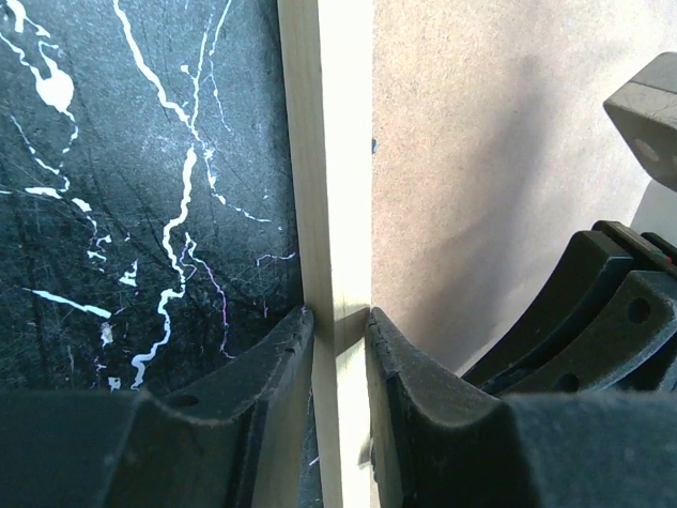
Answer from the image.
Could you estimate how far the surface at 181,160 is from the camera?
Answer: The surface at 181,160 is at a depth of 103 mm.
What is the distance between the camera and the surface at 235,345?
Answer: By my estimate, the surface at 235,345 is 136 mm from the camera.
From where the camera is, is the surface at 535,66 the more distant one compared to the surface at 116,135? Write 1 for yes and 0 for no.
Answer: 1
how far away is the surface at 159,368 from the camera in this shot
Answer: Looking through the camera, the surface at 159,368 is about 121 mm away.
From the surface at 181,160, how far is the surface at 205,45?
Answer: The surface at 181,160 and the surface at 205,45 are 25 mm apart.
